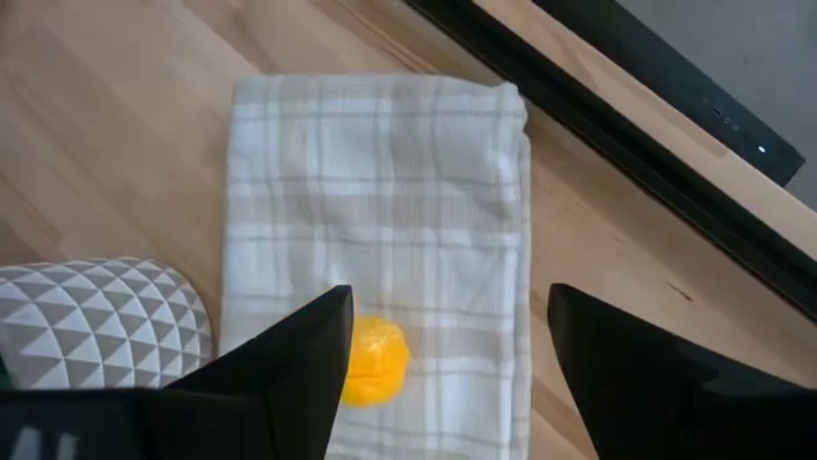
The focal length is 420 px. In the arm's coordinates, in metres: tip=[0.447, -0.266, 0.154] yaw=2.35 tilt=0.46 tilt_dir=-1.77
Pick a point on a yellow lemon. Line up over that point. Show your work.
Yellow lemon: pixel (372, 360)
Where the gripper would land: (497, 265)
Gap right in the image ~ -0.059 m
Gap up in the image ~ -0.047 m
Image right, in the arm's axes = (cos(yaw), sin(yaw)) = (cos(2.35), sin(2.35)) = (-0.703, 0.711)
Image up, in the arm's axes = (-sin(yaw), cos(yaw)) = (-0.711, -0.703)
Move = gap right * image right + gap up * image up = -0.059 * (-0.703, 0.711) + (-0.047) * (-0.711, -0.703) = (0.075, -0.009) m
New position = tip + move = (0.447, -0.266) + (0.075, -0.009) = (0.522, -0.275) m
Distance to move = sqrt(0.075**2 + (-0.009)**2) = 0.076 m
Lined up to begin with (within 0.02 m)? 0.076 >= 0.02, so no
